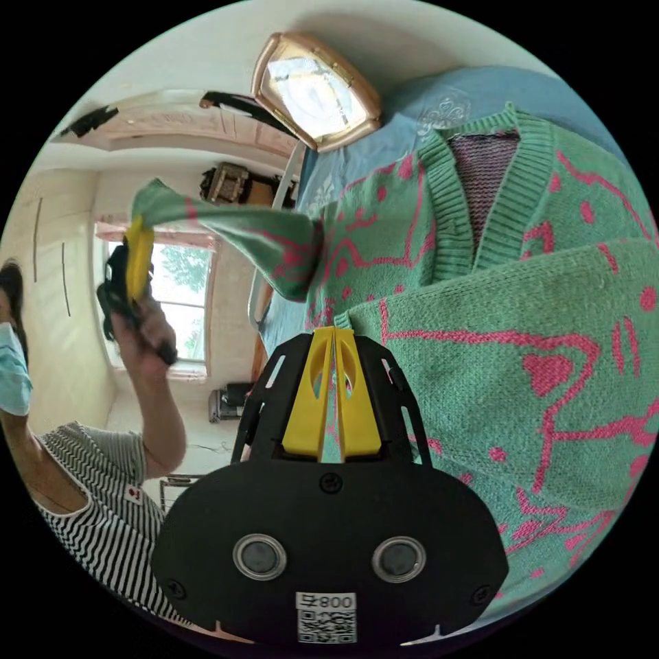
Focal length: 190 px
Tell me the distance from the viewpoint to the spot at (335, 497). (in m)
0.041 m.

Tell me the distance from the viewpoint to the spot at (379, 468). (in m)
0.048 m.

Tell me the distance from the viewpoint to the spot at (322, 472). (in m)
0.047 m.

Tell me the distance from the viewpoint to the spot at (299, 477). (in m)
0.045 m.

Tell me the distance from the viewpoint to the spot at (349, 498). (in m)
0.041 m.

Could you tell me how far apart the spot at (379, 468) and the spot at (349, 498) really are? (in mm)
12 mm.

